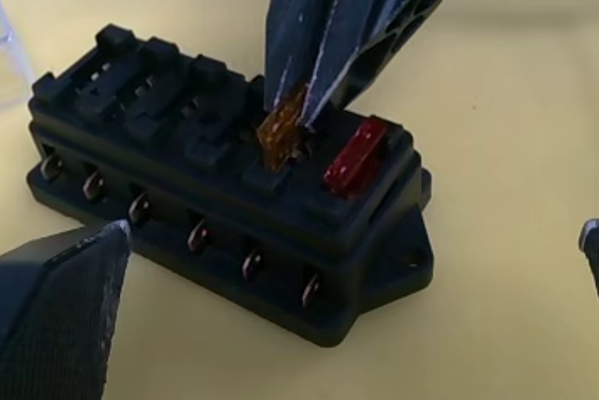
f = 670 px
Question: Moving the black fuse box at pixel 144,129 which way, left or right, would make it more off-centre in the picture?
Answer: Left

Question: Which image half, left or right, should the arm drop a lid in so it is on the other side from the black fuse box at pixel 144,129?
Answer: Right

